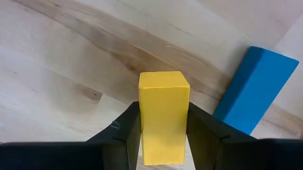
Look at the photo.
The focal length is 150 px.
* **lateral correction for the blue block located at (256, 94):** Right: 6.3cm.
* **fingertip-to-yellow block located at (162, 117) lateral offset:** Left: 0.3cm.
* **range to the yellow block located at (162, 117):** 9.5cm.
* **Image vertical correction to aim the gripper at the blue block located at (256, 94):** Up.
